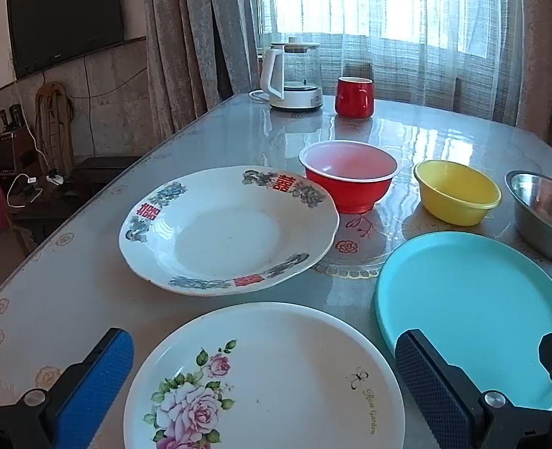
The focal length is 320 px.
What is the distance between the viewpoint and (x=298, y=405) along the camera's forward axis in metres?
0.163

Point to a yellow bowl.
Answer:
(456, 192)

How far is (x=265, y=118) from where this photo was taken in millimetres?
671

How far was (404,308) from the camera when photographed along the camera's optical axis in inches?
8.85

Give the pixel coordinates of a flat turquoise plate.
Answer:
[471, 315]

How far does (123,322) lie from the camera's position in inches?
8.77

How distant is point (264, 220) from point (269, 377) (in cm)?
17.1

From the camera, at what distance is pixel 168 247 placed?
0.281 m

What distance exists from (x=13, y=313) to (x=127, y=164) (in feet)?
4.321

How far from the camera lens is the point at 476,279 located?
246mm

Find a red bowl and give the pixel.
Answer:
[348,176]

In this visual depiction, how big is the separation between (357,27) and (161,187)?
104.6cm

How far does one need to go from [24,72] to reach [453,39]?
2241 millimetres

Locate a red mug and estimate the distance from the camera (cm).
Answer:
(355,97), 62.7 cm

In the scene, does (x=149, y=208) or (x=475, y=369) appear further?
(x=149, y=208)

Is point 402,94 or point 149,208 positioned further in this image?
point 402,94

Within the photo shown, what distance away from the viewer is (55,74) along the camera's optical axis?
4.362ft

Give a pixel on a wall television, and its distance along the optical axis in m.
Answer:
(66,7), 1.059 m

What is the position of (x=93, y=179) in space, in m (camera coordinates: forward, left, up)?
(1.333, 0.878, 0.227)

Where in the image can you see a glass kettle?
(296, 76)

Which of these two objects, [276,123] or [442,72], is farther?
[442,72]

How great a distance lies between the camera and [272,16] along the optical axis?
1.020 meters

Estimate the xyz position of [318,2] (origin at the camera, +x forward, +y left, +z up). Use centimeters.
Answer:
(96.3, -16.6, 83.2)
